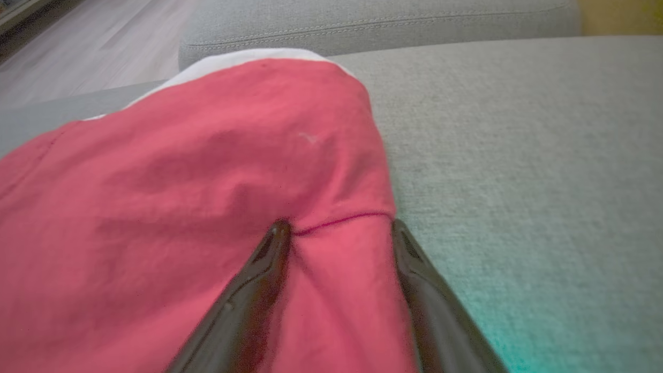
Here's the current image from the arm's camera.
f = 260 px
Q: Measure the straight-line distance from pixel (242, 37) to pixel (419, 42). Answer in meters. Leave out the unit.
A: 0.23
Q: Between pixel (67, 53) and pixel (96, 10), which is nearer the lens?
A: pixel (67, 53)
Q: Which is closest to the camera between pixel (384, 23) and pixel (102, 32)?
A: pixel (384, 23)
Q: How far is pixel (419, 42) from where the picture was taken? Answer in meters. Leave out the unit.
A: 0.33
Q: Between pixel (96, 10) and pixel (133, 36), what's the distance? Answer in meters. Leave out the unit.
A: 0.81
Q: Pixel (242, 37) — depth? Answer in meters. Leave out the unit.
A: 0.36
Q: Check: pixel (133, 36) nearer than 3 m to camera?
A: Yes
